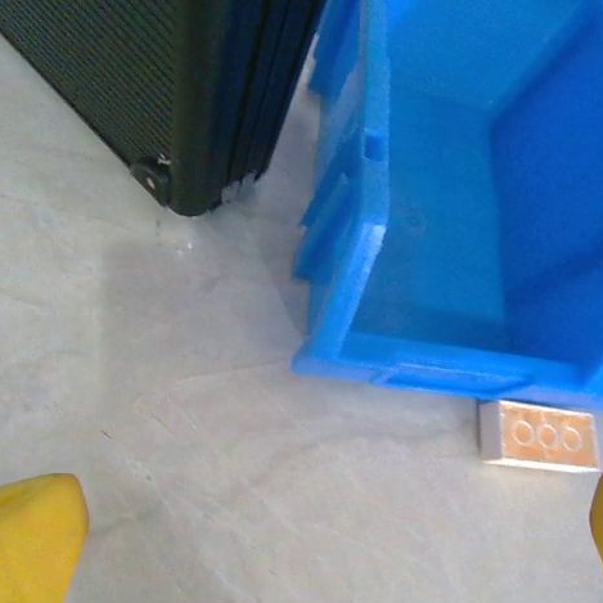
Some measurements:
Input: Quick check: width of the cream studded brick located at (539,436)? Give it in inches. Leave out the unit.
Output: 1.3
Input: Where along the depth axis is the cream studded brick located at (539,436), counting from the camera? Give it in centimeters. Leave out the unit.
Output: 27.4
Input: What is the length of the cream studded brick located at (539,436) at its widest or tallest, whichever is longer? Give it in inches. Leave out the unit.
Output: 2.7
